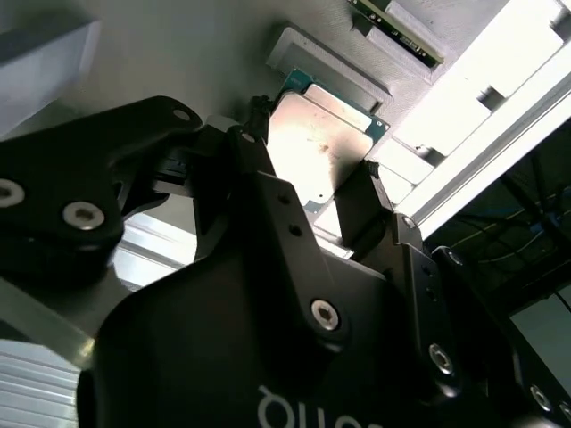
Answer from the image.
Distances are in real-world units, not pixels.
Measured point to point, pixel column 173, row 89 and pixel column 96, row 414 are 147 mm apart.
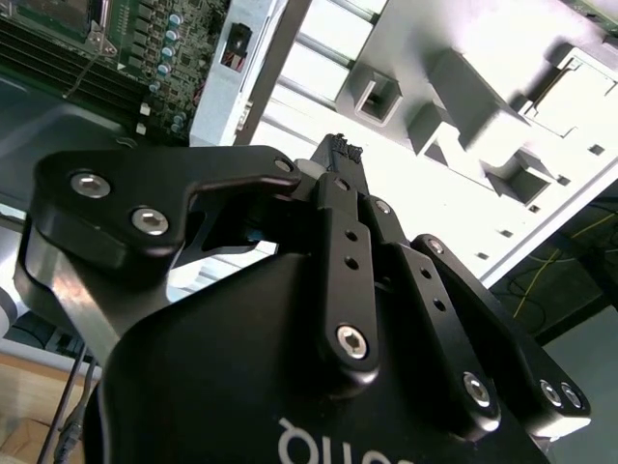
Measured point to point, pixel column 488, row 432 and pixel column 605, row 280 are 1598 mm apart.
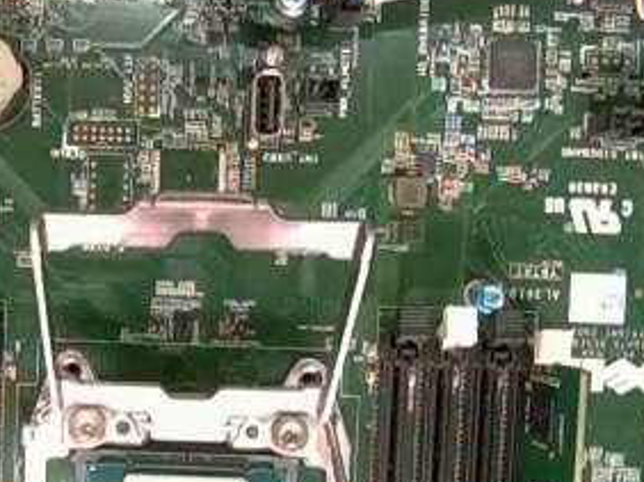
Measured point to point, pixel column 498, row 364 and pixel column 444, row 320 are 16 mm apart.
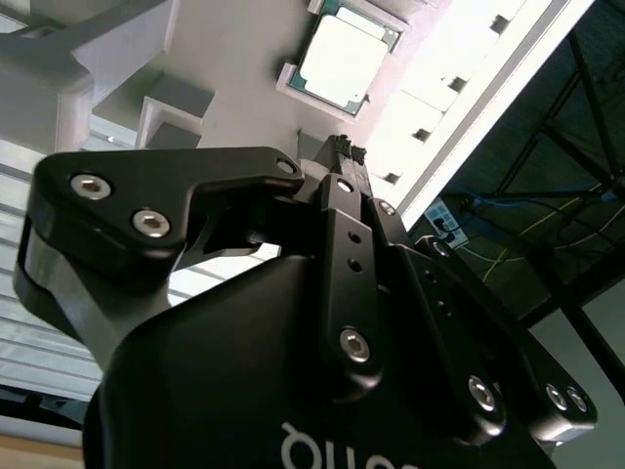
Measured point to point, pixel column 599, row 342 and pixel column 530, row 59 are 1119 mm apart.
